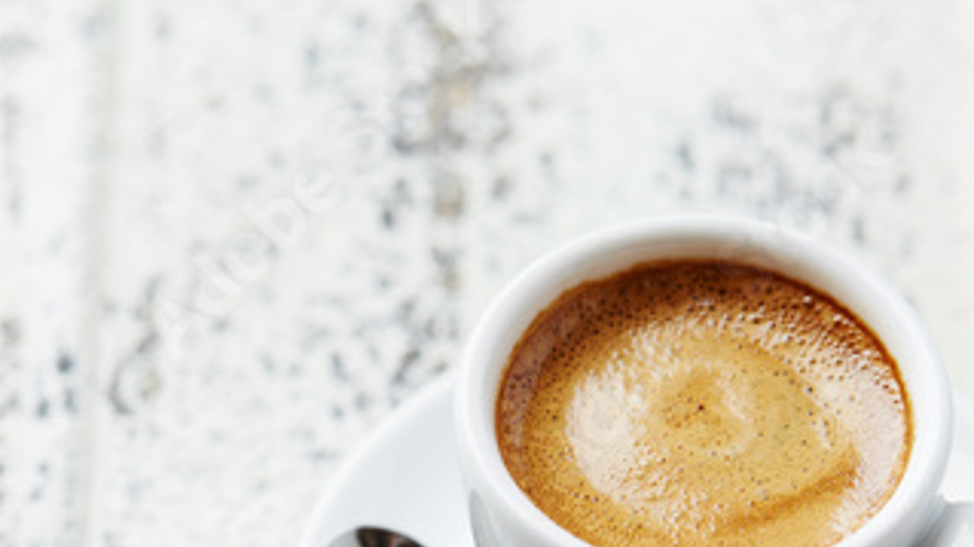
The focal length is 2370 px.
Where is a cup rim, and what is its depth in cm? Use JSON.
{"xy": [700, 245], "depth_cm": 33.8}
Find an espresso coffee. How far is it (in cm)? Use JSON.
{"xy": [703, 417], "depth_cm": 33.2}
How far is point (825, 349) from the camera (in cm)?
33.5
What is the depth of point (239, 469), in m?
0.39
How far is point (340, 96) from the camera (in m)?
0.43
